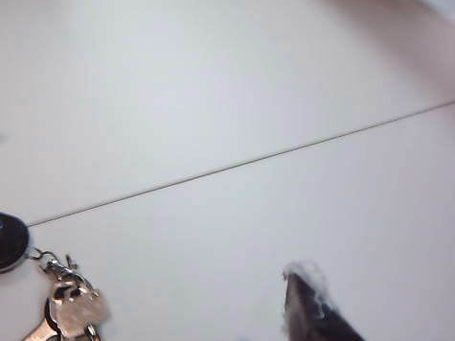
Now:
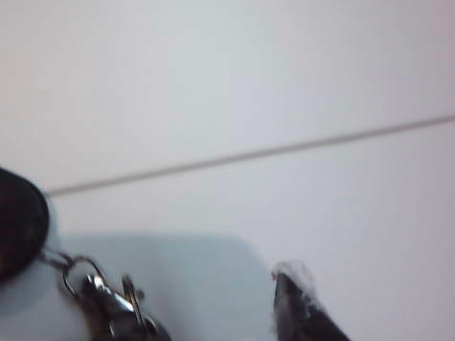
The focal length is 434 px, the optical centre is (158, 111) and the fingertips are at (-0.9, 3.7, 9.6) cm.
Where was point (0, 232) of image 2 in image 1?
[5, 242]
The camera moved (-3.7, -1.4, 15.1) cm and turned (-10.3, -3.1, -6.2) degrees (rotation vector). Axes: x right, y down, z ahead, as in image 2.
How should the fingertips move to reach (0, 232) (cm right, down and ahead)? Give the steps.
Same point in image 1: (5, 242)
Lens distortion: small
With the camera's turn undone = (5, 242) rotated by (10.3, 3.1, 6.2) degrees = (27, 144)
Disparity in y = 144 − 232 = -88 px
Pixels from centre = 144 − 111 = 33 px
Depth = (focal length × move down − pixels from centre × move ahead) / disparity = (434 × (-1.4) − 33 × 15.1) / (-88) = (-607.6 − 498.3) / (-88) = -1105.9 / (-88) = 12.6 cm
Right of the camera = (x − centre x) × depth / focal length = (0 − 158) × 12.6 / 434 = -4.6 cm
Down from the camera = (y − centre y) × depth / focal length = (232 − 111) × 12.6 / 434 = 3.5 cm
From the fingertips = (right, down, depth) − fingertips = (-4.6, 3.5, 12.6) − (-0.9, 3.7, 9.6) = (-3.7, -0.2, 3.0) cm
Between the fingers? no
